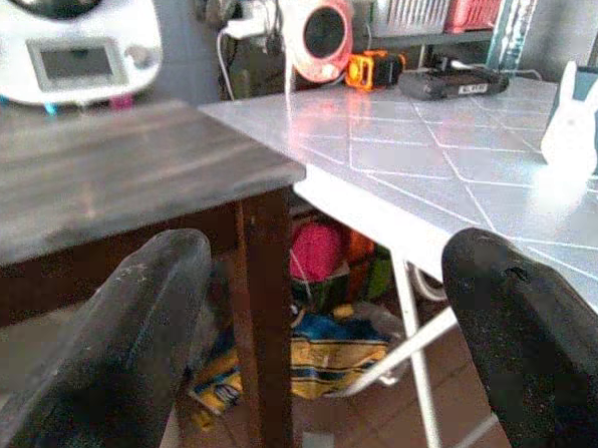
Could you figure out which of the dark wooden table at (128, 173) and the white kitchen machine at (72, 40) is farther away?
white kitchen machine
What's the range from the camera to pixel (339, 93) in centimetres?
75.7
Which of pixel (333, 84) and pixel (407, 105) is the camera farther from?
pixel (333, 84)
Looking at this photo, is pixel (123, 96) or pixel (232, 213) farther from where the picture was taken?
pixel (123, 96)
How far away from the viewer does pixel (407, 312) sit in centimetres?
67.8
Give me the range from the camera to pixel (434, 332). Give it in centimetres.
57.8
In three-dimensional space, how far apart are the dark wooden table at (128, 173) and the white kitchen machine at (72, 40) in centimetres?
36.9
